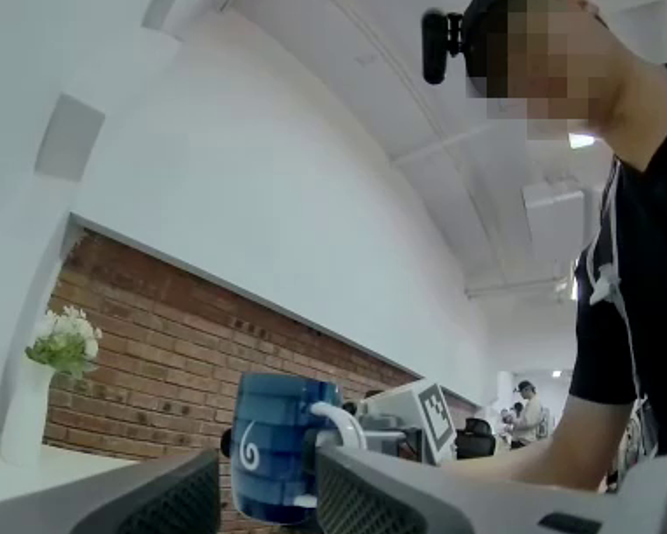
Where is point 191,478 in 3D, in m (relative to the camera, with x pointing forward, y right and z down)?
(0.067, -0.050, 0.077)

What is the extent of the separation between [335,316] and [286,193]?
626 mm

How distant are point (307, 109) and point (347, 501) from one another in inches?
69.05

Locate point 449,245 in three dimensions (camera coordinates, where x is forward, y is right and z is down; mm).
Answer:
(3158, 1354, -274)

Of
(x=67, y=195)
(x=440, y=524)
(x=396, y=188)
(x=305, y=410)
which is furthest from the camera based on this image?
(x=396, y=188)

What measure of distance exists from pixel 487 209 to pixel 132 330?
315.2 cm

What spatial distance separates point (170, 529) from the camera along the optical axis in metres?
0.05

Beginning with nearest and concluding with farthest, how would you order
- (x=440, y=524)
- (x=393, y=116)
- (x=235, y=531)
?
(x=440, y=524) < (x=235, y=531) < (x=393, y=116)

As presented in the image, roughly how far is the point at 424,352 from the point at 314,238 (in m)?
1.44

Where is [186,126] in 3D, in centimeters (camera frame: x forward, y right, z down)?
(87.9, -51.8, -55.8)

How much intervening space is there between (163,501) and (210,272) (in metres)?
0.87

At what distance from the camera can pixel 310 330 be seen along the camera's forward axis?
1327mm

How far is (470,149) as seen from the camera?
2201 millimetres

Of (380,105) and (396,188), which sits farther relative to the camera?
(396,188)

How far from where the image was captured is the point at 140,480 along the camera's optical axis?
5.1 centimetres

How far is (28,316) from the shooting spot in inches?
15.79

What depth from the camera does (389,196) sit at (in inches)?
81.74

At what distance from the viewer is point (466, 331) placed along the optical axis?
3317mm

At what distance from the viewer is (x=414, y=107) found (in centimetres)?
185.7

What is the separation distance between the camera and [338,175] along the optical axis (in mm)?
1580

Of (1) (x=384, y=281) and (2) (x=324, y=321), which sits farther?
(1) (x=384, y=281)

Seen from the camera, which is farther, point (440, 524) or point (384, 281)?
point (384, 281)

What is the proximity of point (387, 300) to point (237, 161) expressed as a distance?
1211 mm
